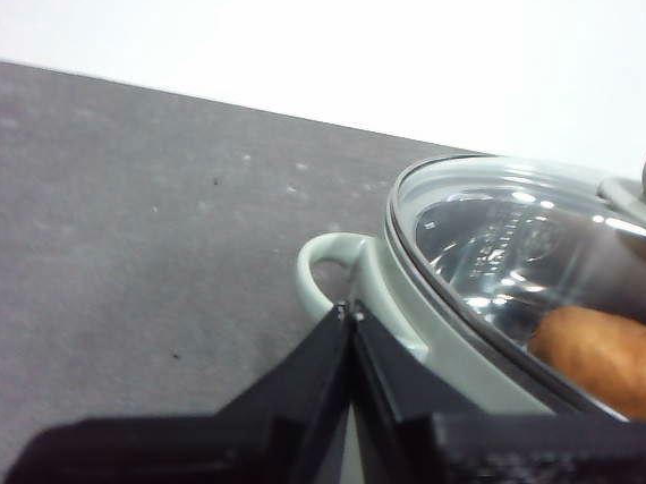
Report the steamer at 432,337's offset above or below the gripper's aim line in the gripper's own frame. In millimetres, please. Down by 24 millimetres.
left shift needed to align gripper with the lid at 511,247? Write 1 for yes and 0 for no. 0
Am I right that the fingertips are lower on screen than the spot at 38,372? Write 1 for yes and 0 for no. 0.
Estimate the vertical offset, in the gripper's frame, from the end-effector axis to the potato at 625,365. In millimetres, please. Down by 76 millimetres.
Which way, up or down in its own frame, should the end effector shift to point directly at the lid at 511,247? Down.
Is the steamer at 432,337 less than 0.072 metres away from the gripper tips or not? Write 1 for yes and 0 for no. 1
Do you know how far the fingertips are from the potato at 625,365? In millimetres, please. Approx. 168 millimetres.
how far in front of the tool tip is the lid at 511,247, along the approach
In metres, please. Approx. 0.179 metres.
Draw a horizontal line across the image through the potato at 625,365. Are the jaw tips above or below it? Above.
